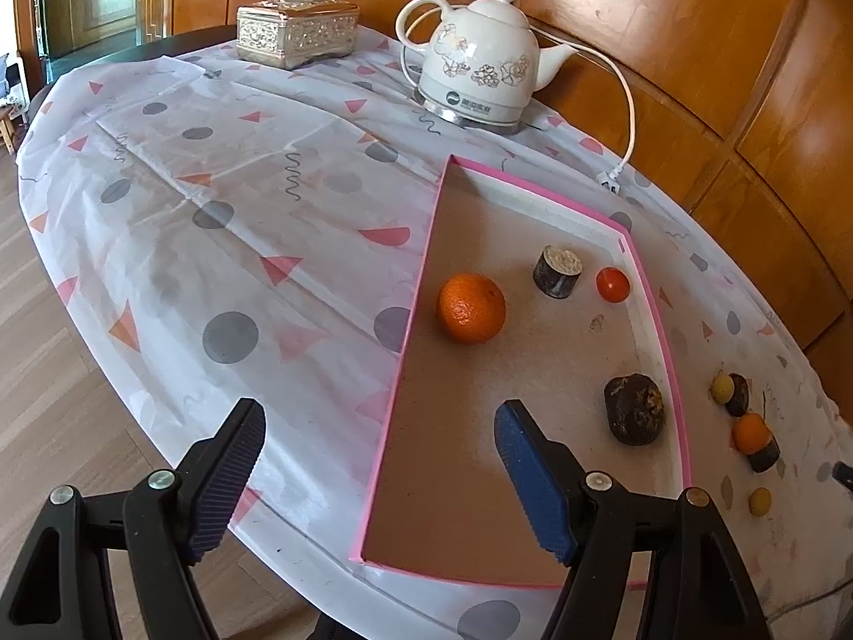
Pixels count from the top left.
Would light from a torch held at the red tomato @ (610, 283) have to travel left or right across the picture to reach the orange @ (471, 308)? Left.
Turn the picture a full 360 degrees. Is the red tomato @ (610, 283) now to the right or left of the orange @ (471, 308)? Right.
